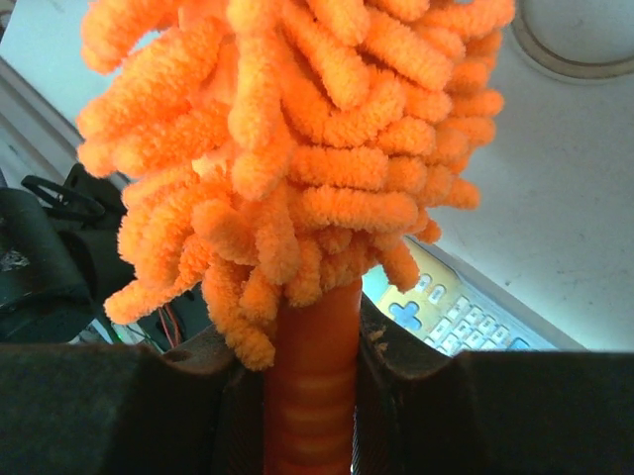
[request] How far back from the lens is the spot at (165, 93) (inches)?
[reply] Depth: 2.6 in.
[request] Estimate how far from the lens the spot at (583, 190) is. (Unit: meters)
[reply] Roughly 0.214 m from the viewpoint.
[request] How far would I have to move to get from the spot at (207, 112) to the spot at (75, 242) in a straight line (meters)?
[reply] I get 0.236 m.
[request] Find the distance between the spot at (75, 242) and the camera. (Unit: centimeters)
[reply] About 25.7 cm from the camera.
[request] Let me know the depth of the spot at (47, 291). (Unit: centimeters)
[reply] 19.5 cm from the camera.
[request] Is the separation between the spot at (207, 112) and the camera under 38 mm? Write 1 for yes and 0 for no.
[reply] 0
